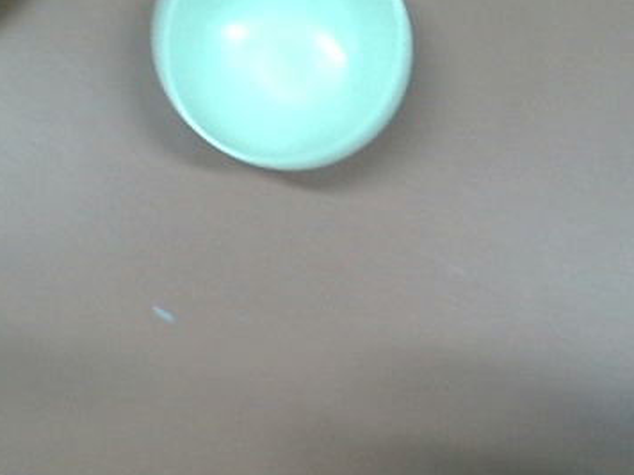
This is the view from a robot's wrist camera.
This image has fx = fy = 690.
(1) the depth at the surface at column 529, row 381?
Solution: Somewhere near 43.6 centimeters.
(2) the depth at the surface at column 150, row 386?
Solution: Somewhere near 42.0 centimeters.
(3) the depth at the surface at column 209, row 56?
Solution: Somewhere near 40.4 centimeters.
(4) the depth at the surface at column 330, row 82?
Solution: Somewhere near 41.5 centimeters.
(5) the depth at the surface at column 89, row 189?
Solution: Somewhere near 42.0 centimeters.
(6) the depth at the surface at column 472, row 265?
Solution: Somewhere near 43.5 centimeters.
